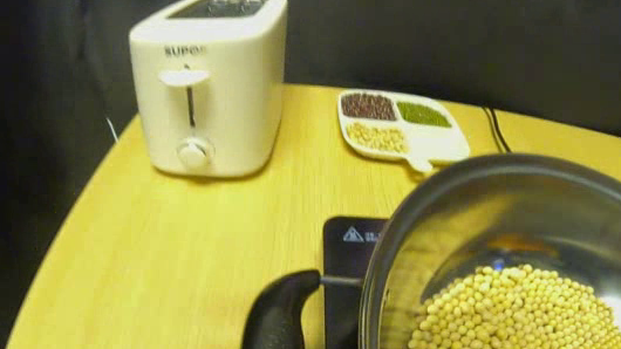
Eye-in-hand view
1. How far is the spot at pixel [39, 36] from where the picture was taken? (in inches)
17.4
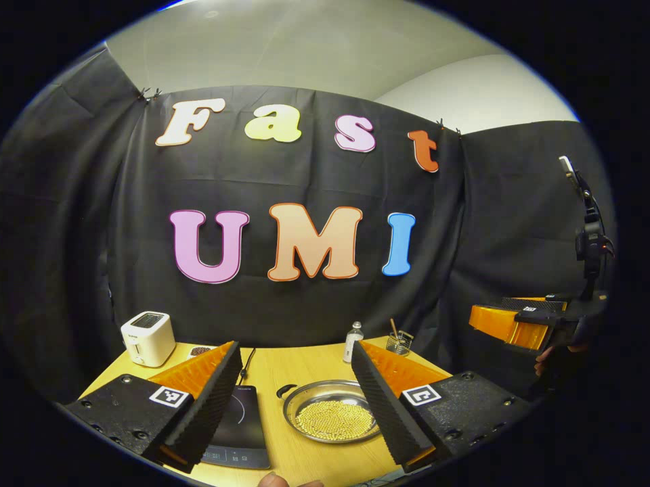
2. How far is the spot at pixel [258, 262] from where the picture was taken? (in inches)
28.4
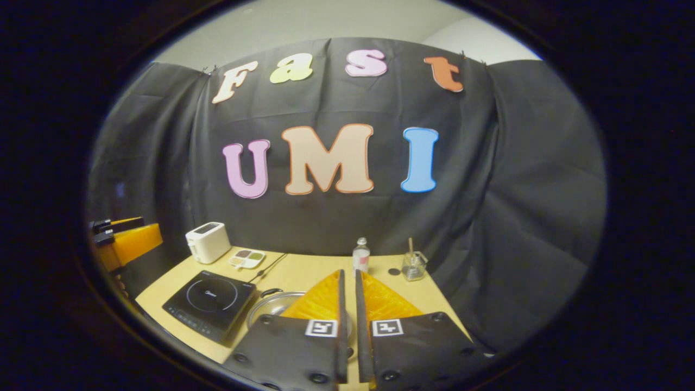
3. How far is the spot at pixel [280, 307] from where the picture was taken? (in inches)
16.0
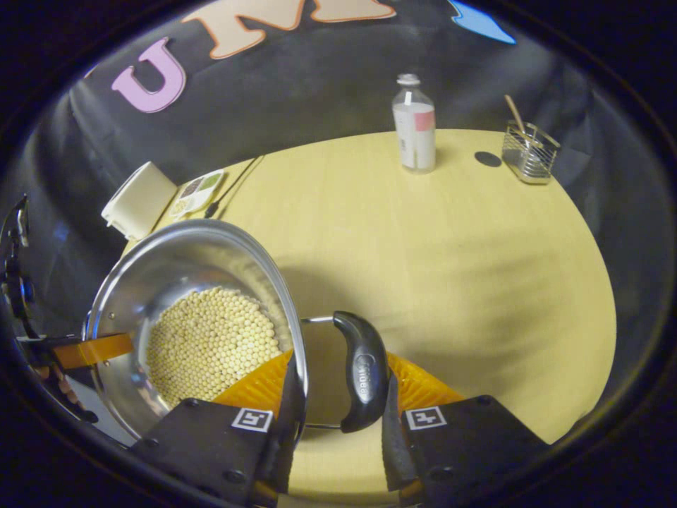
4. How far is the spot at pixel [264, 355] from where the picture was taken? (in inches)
6.6
